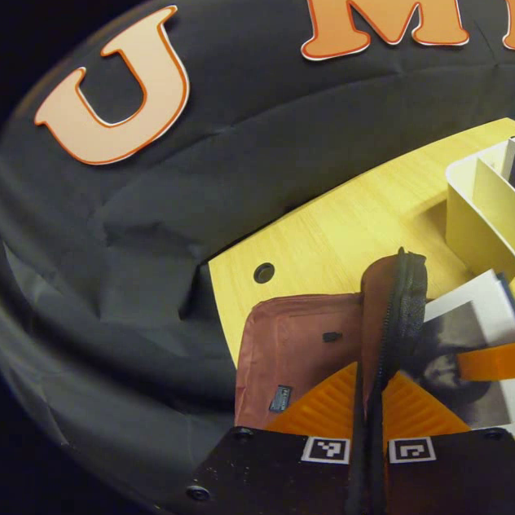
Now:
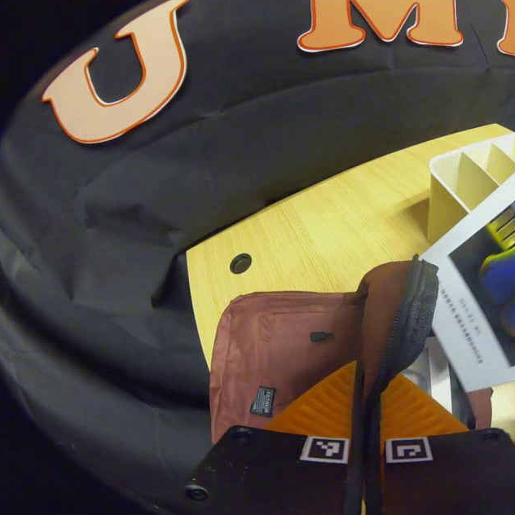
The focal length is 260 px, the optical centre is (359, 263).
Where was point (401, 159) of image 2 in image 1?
[415, 159]
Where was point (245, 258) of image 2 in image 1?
[268, 267]
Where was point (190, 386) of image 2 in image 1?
[218, 391]
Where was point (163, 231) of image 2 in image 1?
[183, 244]
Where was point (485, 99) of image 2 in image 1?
[494, 95]
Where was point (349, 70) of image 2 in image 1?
[357, 76]
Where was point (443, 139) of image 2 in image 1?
[457, 136]
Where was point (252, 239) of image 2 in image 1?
[273, 247]
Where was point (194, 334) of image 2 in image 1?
[222, 342]
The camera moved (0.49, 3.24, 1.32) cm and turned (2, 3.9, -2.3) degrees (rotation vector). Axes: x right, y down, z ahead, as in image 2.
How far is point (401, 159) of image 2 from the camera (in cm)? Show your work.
Same point in image 1: (415, 159)
Lens distortion: too large to triangulate
Depth ≈ 66.3 cm
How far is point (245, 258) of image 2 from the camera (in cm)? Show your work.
Same point in image 1: (268, 267)
Lens distortion: too large to triangulate
Depth ≈ 53.6 cm
